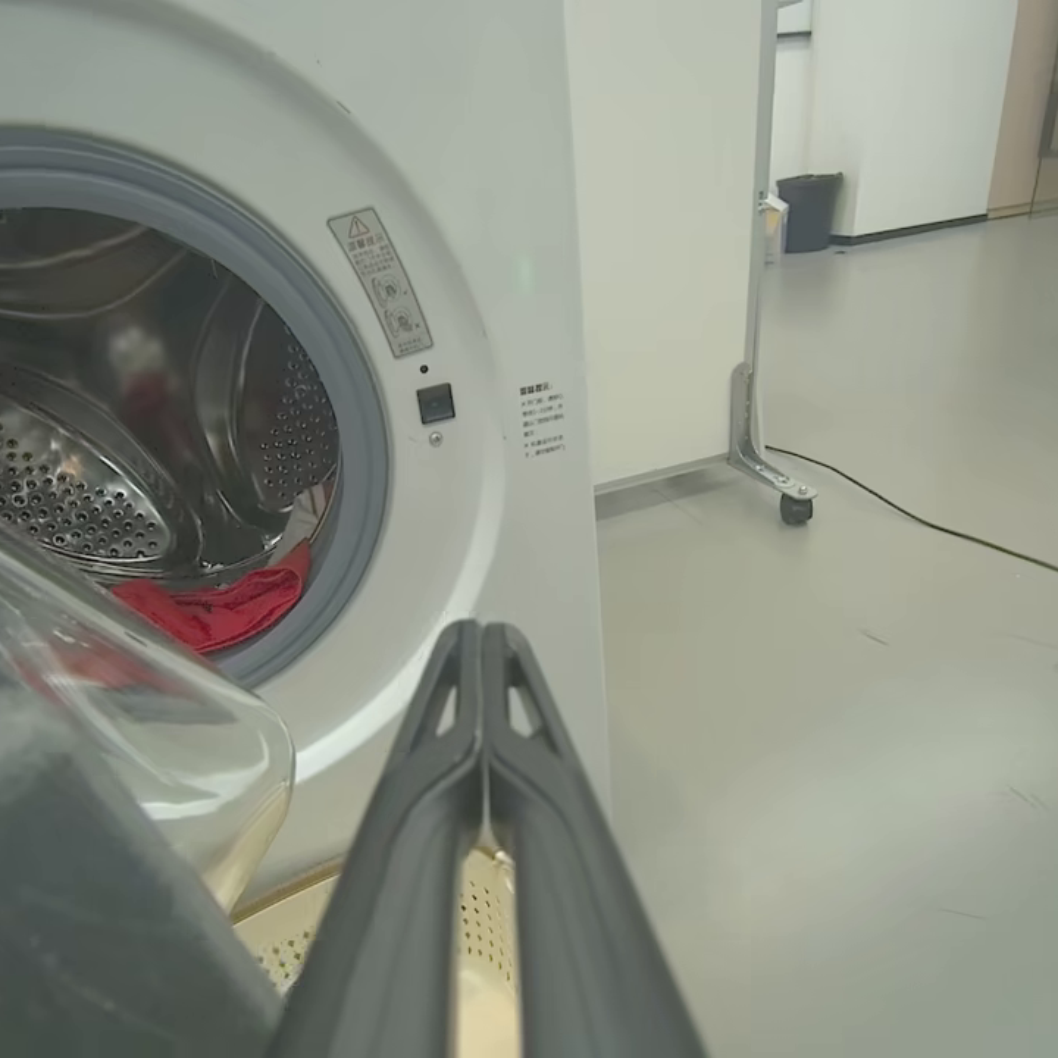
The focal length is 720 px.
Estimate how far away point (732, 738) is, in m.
0.81
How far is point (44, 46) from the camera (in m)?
0.28
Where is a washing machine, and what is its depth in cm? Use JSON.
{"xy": [191, 215], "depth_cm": 32.9}
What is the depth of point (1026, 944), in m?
0.58
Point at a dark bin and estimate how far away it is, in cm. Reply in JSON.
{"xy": [811, 193], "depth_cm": 236.5}
